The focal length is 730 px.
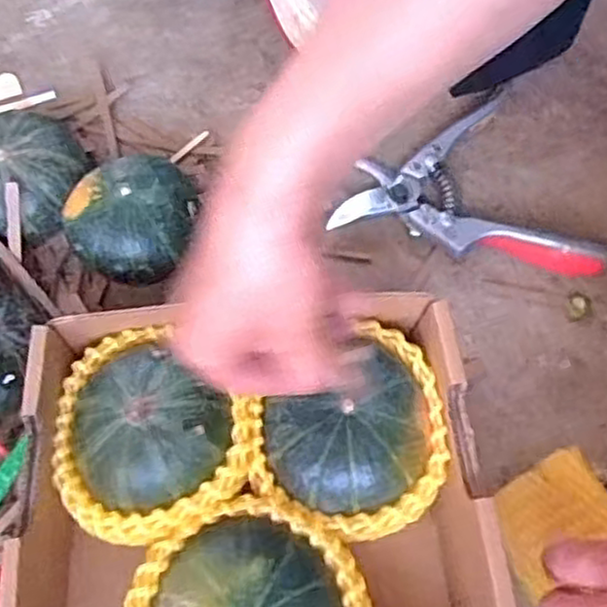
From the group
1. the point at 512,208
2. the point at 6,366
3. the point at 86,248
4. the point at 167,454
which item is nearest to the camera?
the point at 167,454

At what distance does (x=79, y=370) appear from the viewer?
0.395 m

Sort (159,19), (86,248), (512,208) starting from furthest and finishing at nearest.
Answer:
(159,19) > (512,208) > (86,248)

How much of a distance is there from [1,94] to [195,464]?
1.167 feet

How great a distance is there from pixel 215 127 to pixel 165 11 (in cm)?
13.5

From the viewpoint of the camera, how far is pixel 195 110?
547mm

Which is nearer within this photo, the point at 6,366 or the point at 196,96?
the point at 6,366

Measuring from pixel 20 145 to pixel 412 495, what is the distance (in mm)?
327

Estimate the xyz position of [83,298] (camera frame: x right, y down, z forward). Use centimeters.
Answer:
(-14.2, -0.4, 46.9)

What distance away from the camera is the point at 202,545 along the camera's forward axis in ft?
1.158

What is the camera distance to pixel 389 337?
410 mm

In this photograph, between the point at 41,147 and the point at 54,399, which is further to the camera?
the point at 41,147

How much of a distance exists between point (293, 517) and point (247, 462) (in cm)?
3.5

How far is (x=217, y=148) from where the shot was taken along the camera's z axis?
0.528 m

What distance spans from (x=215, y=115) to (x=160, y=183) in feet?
0.393

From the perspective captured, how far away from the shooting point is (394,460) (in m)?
0.370

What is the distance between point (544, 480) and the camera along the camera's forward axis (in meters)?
0.412

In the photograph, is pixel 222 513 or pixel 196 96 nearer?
pixel 222 513

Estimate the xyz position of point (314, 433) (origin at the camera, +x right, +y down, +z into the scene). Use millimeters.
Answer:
(6, 65, 369)

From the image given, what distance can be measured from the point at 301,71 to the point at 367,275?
24.0cm

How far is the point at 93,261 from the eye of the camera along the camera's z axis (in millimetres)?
441

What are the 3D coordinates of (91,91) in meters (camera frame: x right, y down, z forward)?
(-0.162, -0.162, 0.547)

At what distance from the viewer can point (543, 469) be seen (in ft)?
1.363
